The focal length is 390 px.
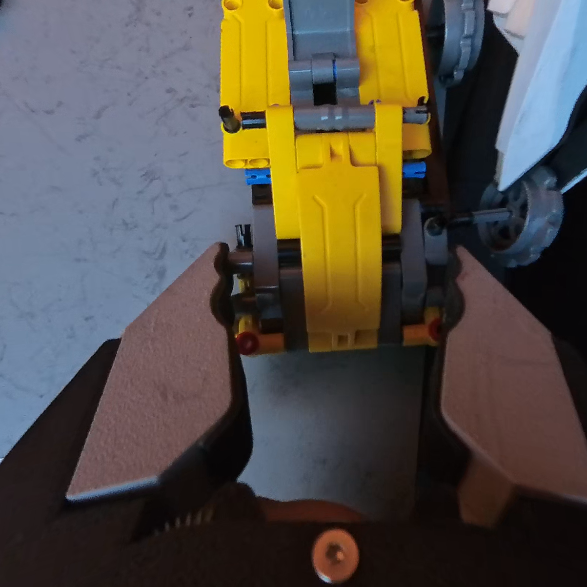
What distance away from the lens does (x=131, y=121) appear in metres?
0.170

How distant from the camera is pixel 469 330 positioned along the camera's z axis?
0.286 ft

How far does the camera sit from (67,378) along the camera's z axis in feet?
0.511

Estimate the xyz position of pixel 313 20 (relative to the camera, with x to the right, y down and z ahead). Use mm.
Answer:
(8, -91, 129)

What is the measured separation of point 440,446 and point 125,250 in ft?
0.451

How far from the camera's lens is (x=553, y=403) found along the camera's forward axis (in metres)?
0.069

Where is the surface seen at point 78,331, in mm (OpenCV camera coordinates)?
(-78, 14, 158)

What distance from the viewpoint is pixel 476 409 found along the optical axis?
0.070 meters

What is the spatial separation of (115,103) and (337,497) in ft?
0.593

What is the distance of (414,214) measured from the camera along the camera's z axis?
0.125 metres

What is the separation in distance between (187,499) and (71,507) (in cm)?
1.6

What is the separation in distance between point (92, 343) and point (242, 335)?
6.3 centimetres

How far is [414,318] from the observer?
0.130m

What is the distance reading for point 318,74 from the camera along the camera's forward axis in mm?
126

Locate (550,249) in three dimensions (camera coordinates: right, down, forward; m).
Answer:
(0.153, -0.026, 0.213)

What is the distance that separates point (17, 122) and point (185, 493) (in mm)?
169

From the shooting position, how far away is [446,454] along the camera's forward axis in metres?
0.068
